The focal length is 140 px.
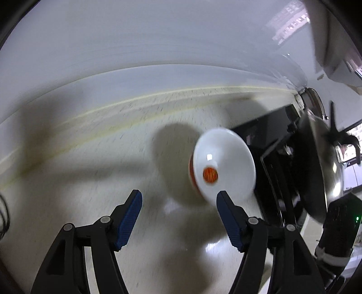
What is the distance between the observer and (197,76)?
0.592ft

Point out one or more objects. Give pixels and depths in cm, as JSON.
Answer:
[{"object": "white red-banded ceramic bowl", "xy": [224, 167], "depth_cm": 21.0}, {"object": "counter", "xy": [67, 172], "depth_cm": 13.9}, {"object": "pale speckled stone countertop", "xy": [74, 180], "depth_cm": 14.0}]

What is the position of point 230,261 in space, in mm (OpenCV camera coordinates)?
(95, 192, 188)

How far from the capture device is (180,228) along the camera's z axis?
0.580ft

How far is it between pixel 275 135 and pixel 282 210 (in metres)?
0.206

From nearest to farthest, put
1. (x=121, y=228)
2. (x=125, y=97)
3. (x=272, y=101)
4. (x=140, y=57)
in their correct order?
1. (x=121, y=228)
2. (x=140, y=57)
3. (x=125, y=97)
4. (x=272, y=101)

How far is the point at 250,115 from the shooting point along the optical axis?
31.3cm

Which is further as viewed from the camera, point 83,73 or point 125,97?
point 125,97

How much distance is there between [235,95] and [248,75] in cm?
5.8

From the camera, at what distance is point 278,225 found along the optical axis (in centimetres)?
24.3

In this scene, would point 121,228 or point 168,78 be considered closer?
point 121,228

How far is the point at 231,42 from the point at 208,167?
0.629 ft

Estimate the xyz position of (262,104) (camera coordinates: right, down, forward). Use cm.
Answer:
(26.8, -16.3, 36.6)

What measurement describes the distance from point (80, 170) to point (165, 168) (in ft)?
0.389

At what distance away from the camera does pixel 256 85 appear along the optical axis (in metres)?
0.295

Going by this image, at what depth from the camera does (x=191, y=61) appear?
145 millimetres

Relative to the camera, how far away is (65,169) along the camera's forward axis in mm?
138

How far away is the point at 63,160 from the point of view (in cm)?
14.0
